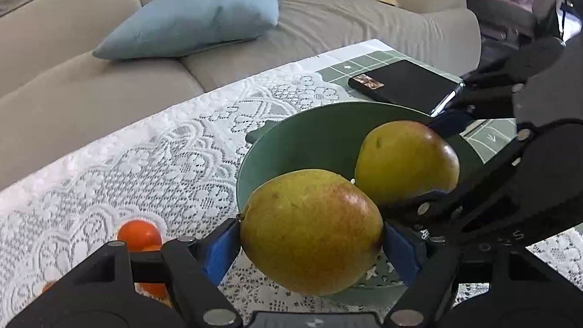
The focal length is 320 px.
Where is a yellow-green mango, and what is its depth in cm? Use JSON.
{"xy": [310, 231], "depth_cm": 12.2}
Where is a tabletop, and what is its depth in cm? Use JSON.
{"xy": [120, 171], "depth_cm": 37.0}
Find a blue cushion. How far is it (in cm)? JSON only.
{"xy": [196, 17], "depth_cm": 62.1}
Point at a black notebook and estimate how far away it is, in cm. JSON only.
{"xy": [406, 85], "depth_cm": 48.3}
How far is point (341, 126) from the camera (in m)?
0.304
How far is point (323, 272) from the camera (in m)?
0.123
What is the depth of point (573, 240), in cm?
24.7
